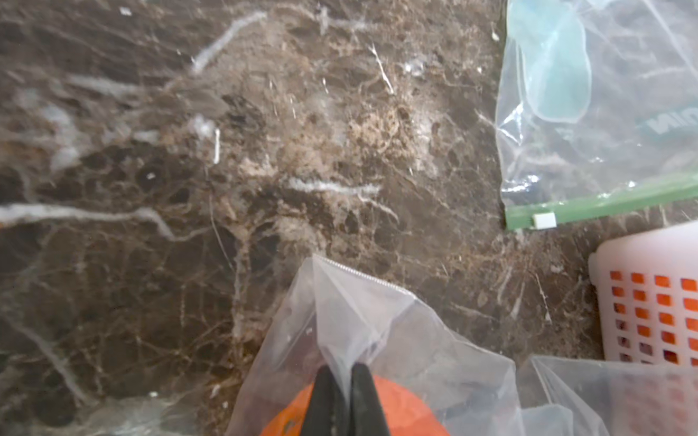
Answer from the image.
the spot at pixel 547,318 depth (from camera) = 24.5 cm.
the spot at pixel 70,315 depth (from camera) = 11.1 cm.
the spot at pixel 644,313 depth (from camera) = 23.5 cm.
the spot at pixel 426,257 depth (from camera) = 19.1 cm.
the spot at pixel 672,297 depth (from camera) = 21.8 cm.
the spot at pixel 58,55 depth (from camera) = 10.9 cm.
